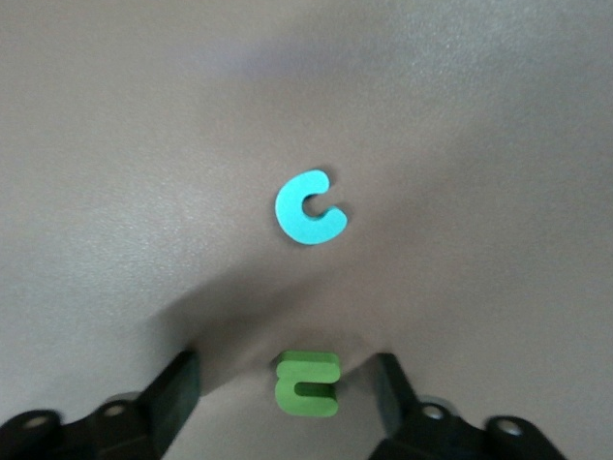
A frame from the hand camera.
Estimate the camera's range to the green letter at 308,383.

approximately 6 inches

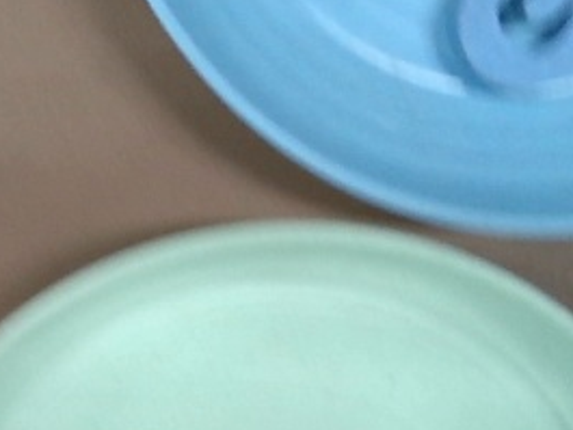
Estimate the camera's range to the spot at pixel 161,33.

approximately 8 inches

